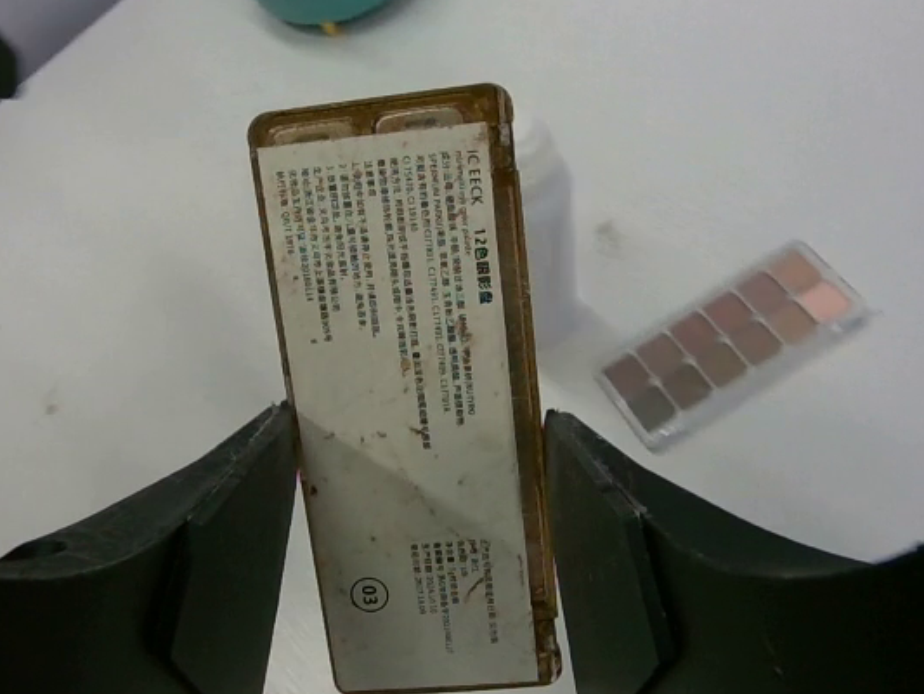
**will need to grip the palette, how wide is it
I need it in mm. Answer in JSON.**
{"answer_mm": 53}

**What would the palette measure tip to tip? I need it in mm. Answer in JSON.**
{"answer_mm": 132}

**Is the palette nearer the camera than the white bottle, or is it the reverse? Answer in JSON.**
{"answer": "white bottle"}

